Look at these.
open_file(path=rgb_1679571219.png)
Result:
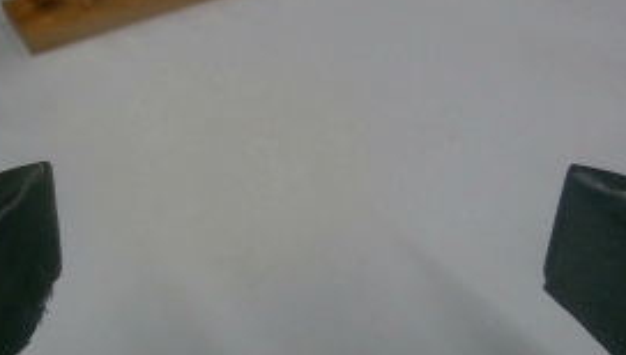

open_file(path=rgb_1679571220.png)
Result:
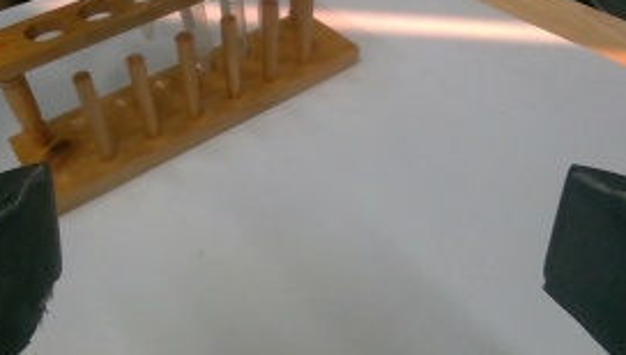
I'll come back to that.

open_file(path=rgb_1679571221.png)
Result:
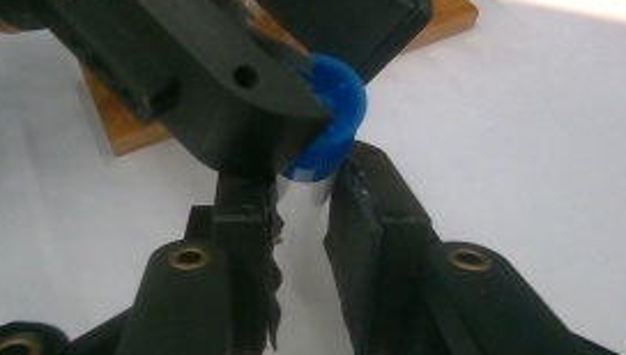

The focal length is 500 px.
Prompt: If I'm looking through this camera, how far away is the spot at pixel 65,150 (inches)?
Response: 9.9

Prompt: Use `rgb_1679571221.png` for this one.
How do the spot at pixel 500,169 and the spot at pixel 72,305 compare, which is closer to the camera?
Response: spot at pixel 72,305

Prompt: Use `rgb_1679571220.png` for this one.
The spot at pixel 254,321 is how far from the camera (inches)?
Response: 9.5

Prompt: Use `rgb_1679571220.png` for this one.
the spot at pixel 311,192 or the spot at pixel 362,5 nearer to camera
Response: spot at pixel 311,192

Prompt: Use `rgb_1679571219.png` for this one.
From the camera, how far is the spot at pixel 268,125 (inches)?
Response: 9.7

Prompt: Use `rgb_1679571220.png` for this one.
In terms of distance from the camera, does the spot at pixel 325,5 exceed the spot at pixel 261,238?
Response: Yes

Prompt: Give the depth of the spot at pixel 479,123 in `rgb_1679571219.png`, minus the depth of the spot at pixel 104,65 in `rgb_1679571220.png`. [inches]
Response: -4.5

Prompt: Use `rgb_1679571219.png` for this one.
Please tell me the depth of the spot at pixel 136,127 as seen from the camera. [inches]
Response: 9.6

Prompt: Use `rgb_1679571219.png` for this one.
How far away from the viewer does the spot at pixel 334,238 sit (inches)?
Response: 7.7

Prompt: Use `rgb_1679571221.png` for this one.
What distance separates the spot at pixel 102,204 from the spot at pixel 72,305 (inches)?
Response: 2.0

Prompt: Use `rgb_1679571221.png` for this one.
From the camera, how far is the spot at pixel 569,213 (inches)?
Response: 10.3

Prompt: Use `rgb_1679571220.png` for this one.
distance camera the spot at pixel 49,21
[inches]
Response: 10.1

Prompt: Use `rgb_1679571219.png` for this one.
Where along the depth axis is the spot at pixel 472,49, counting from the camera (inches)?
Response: 12.1

